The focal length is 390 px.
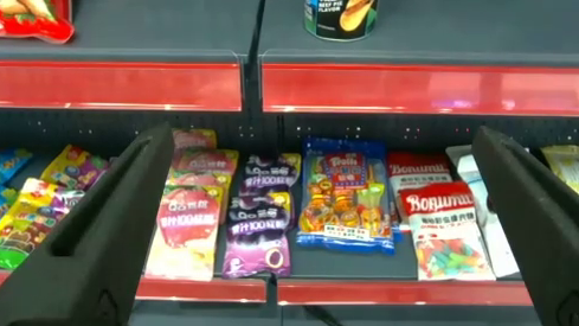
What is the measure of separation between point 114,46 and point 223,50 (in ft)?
0.301

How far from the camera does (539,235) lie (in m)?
0.093

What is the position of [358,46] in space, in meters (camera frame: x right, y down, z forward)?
(0.057, -0.097, 0.322)

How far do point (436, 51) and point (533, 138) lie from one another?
60.5 centimetres

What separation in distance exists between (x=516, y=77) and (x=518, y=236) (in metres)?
0.257

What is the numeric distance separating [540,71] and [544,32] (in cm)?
6.5

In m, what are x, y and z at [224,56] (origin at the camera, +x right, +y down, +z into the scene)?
(-0.054, -0.087, 0.316)

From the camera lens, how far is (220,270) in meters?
0.612

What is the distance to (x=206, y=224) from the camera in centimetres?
63.8

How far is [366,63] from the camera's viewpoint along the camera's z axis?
0.308m

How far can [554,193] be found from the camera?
3.70 inches

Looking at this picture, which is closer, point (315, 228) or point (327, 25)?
point (327, 25)

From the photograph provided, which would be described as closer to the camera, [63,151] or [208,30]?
[208,30]

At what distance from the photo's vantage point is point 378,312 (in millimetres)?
908

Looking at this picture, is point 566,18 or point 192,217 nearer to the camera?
point 566,18

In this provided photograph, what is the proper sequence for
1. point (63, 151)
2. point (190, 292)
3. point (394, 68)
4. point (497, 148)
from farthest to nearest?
point (63, 151) > point (190, 292) > point (394, 68) > point (497, 148)

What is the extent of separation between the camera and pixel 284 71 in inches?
12.19

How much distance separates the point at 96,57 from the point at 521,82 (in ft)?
1.140

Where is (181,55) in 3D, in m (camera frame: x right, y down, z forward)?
(-0.088, -0.088, 0.315)

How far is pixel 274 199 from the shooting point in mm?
686

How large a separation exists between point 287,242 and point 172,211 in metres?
0.197

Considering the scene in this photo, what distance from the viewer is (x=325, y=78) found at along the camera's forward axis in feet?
1.021

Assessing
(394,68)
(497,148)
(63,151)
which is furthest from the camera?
(63,151)
